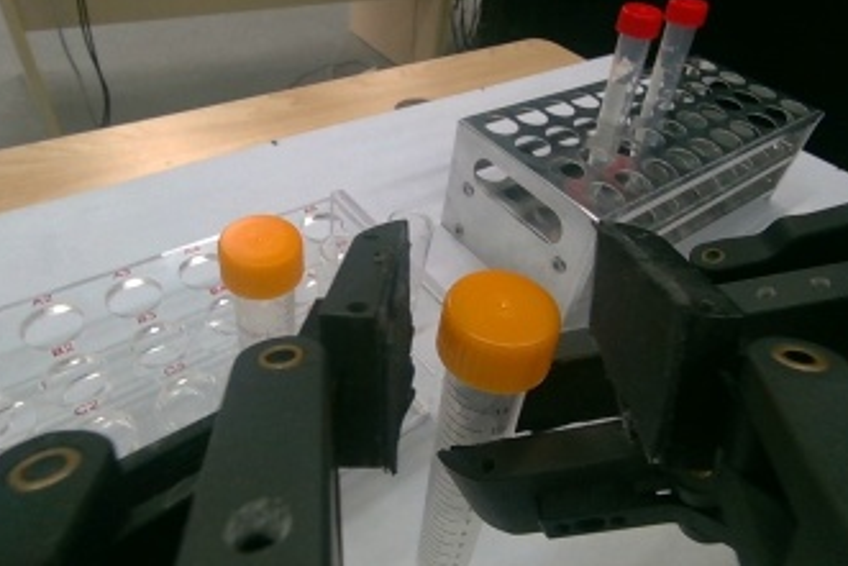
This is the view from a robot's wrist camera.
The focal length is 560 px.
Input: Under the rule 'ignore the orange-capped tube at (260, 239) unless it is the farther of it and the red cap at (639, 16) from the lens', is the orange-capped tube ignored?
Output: yes
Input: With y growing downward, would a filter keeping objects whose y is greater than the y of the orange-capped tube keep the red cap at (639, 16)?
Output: no
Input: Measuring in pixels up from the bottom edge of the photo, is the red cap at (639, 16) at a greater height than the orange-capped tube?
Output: yes
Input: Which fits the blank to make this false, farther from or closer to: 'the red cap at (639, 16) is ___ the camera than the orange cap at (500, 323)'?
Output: closer to
